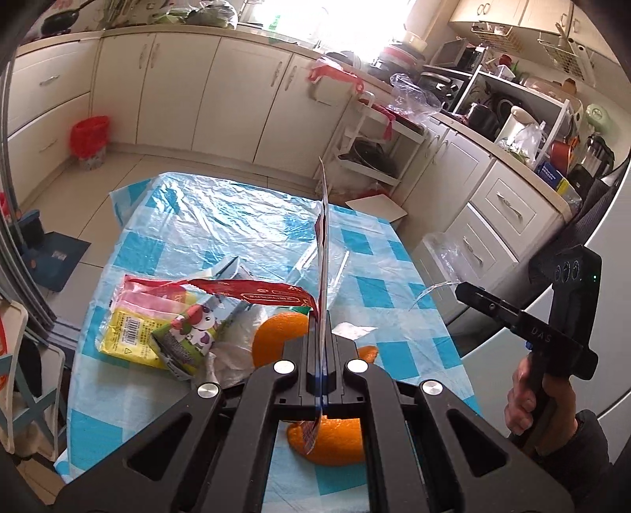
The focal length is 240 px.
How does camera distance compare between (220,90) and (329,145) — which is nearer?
(220,90)

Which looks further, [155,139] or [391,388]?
[155,139]

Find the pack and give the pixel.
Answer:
(432, 290)

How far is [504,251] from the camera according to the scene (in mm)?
628

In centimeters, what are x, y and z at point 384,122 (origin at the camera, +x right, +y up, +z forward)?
(31.1, 59.1, 92.3)

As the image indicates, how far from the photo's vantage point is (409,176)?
3.741 ft

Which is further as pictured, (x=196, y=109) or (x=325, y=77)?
(x=196, y=109)

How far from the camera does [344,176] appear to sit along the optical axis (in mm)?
1174

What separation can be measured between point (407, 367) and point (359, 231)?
0.886 feet

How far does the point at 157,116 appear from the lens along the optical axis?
93.1cm

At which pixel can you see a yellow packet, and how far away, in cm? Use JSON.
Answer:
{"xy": [130, 332], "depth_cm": 16.9}

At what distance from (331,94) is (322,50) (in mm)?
534

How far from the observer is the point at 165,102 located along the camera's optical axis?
890 mm

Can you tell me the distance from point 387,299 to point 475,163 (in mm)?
802

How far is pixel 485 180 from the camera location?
2.361 ft

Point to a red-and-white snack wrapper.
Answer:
[324,237]

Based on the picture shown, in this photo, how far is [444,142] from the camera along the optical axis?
0.923 meters

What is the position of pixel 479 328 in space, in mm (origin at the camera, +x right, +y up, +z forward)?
(739, -317, 864)

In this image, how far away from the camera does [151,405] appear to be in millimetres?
141

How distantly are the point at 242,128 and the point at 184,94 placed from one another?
1.254 ft
